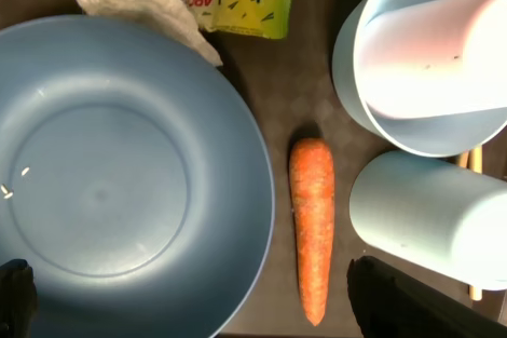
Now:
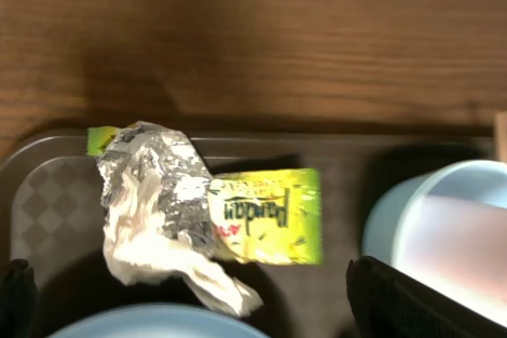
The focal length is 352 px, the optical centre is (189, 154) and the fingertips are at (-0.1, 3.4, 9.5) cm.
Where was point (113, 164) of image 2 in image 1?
out of view
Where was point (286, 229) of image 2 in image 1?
[257, 4]
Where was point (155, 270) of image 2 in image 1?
out of view
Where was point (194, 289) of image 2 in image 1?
[161, 22]
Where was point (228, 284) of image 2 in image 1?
[191, 21]
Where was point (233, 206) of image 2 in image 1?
out of view
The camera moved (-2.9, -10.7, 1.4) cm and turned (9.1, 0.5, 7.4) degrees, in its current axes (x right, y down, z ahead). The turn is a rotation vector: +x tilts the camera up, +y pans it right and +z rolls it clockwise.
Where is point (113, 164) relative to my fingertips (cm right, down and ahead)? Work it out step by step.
Match in image 1: out of view, so can't triangulate
Depth by eye: about 17.5 cm
Right of the camera = (x - centre x) * depth / focal length = (113 - 189) * 17.5 / 352 = -3.8 cm
Down from the camera = (y - centre y) * depth / focal length = (164 - 154) * 17.5 / 352 = 0.5 cm
From the fingertips = (right, down, depth) - fingertips = (-3.8, 0.5, 17.5) - (-0.1, 3.4, 9.5) = (-3.7, -2.9, 8.0) cm
Would closing now pinch that exact spot? no
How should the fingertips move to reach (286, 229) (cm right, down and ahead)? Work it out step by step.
Match in image 1: (257, 4)
Lens distortion: small
With the camera's turn undone = (257, 4) rotated by (-9.1, -0.5, -7.4) degrees = (235, 60)
Shift in y = 60 - 229 = -169 px
Pixels from centre = 60 - 154 = -94 px
Depth = (focal length * move down - pixels from centre * move ahead) / shift = (352 * (-10.7) - (-94) * 1.4) / (-169) = (-3766.4 - (-131.6)) / (-169) = -3634.8 / (-169) = 21.5 cm
Right of the camera = (x - centre x) * depth / focal length = (286 - 189) * 21.5 / 352 = 5.9 cm
Down from the camera = (y - centre y) * depth / focal length = (229 - 154) * 21.5 / 352 = 4.6 cm
From the fingertips = (right, down, depth) - fingertips = (5.9, 4.6, 21.5) - (-0.1, 3.4, 9.5) = (6.0, 1.2, 12.0) cm
Would closing now pinch that exact spot? no
